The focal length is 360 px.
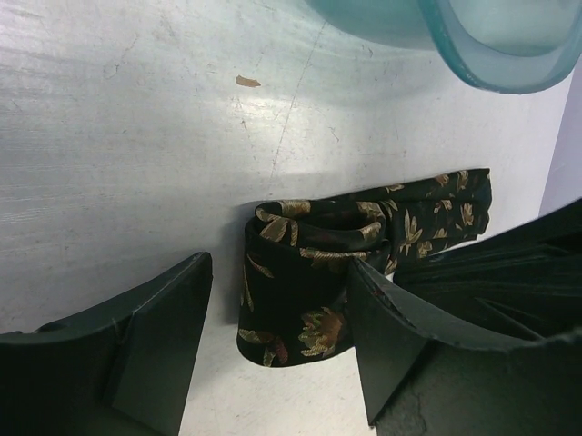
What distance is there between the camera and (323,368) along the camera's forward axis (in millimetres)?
243

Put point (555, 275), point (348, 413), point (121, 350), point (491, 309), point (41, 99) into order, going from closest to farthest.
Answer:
point (121, 350)
point (41, 99)
point (555, 275)
point (491, 309)
point (348, 413)

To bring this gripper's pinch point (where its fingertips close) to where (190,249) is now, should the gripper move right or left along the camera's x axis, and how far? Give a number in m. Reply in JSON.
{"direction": "left", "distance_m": 0.035}

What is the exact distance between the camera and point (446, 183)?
12.00 inches

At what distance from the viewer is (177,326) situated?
0.11 m

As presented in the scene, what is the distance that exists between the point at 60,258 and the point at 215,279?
0.208 feet

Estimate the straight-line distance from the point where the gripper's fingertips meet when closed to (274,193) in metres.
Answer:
0.04

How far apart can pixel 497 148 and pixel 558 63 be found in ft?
0.79

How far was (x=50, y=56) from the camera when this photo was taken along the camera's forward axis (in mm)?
99

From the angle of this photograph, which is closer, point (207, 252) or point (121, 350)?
point (121, 350)

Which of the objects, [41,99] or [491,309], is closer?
[41,99]

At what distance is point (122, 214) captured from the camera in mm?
124

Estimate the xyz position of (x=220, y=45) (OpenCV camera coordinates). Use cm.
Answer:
(-2.6, -6.7, 13.5)

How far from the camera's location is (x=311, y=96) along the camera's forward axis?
0.18 metres

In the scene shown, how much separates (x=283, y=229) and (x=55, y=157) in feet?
0.26

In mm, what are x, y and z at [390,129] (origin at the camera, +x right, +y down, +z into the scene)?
(67, -61, 235)

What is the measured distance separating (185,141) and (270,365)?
0.319ft

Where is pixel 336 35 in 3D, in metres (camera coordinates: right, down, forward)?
(0.024, -0.094, 0.178)

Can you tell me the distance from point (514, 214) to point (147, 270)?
56.7 cm

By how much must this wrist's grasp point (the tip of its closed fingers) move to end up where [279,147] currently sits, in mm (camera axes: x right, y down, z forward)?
(1, -52, 20)

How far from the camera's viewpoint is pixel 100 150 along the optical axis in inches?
4.50

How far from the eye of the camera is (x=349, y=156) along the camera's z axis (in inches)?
8.26

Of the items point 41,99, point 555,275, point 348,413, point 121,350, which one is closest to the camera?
point 121,350

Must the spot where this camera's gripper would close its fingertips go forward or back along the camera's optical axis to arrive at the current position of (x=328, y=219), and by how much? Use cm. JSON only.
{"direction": "forward", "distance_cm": 3.6}

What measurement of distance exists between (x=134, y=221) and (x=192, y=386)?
0.280 ft

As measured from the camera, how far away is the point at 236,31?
5.48 inches

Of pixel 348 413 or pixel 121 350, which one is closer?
pixel 121 350
